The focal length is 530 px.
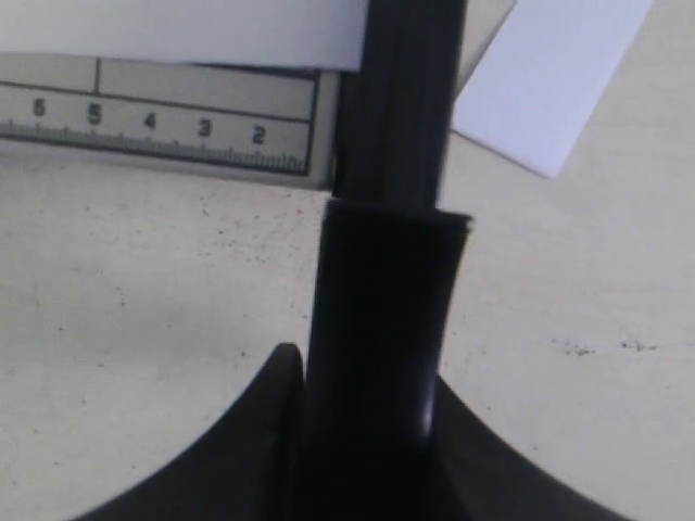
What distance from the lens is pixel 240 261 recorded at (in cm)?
14.2

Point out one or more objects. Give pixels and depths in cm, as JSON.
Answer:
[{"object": "thick rounded handle", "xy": [380, 327], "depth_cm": 7.2}]

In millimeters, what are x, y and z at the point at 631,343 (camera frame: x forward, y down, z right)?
(144, 28, 76)

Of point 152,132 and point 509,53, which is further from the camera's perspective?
point 509,53

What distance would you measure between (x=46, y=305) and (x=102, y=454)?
0.143 feet

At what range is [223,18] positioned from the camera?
98 mm

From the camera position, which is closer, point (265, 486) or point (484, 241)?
point (265, 486)

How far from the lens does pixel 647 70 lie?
13.6 cm

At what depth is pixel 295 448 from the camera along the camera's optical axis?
0.077m

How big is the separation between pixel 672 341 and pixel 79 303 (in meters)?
0.158

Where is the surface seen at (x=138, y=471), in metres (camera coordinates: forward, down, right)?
(0.149, 0.064, -0.057)

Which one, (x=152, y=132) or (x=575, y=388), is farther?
(x=575, y=388)

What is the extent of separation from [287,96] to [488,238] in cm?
6.9

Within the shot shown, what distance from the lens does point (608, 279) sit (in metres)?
0.142

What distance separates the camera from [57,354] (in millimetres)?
145

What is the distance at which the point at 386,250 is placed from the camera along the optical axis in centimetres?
7.0

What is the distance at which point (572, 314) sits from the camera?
0.143m
